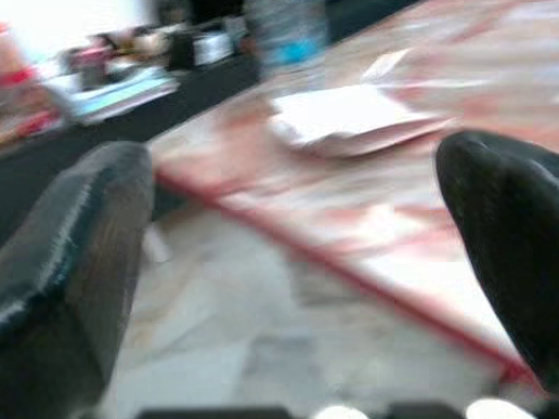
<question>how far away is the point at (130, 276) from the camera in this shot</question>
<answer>Close to 81 millimetres.</answer>
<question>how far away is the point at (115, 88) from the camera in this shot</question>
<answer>Close to 1002 millimetres.</answer>
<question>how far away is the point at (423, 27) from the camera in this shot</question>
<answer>Close to 566 millimetres.</answer>
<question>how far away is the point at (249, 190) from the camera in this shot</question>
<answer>Close to 321 millimetres.</answer>
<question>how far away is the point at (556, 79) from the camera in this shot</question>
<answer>Close to 366 millimetres.</answer>
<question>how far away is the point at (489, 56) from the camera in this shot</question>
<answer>Close to 433 millimetres.</answer>
